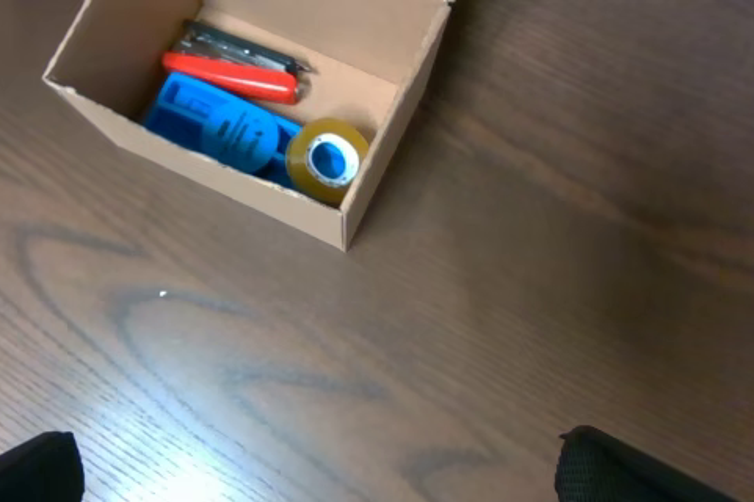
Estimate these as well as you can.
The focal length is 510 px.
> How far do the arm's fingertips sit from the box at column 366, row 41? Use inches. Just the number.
12.3
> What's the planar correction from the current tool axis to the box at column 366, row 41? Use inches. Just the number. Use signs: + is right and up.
(1.3, 3.0)
